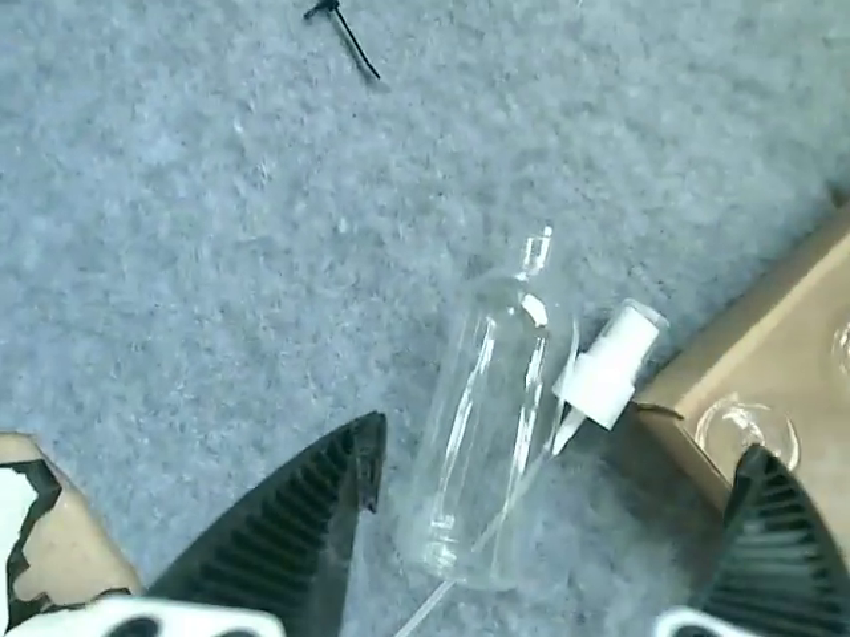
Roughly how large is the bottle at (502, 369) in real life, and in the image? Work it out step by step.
Real size ≈ 12.5 cm
Edges: (452, 581), (535, 235)
Apparent size = √((535 − 452)² + (581 − 235)²) = 356 px
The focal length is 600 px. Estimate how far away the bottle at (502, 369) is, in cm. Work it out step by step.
Distance = focal length × real size / apparent size = 600 × 12.5 / 356 = 21.1 cm
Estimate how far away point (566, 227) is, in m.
0.22
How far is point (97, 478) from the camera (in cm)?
21.0
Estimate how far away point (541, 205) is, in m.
0.22
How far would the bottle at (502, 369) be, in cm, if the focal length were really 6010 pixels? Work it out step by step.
Distance = focal length × real size / apparent size = 6010 × 12.5 / 356 = 211.0 cm
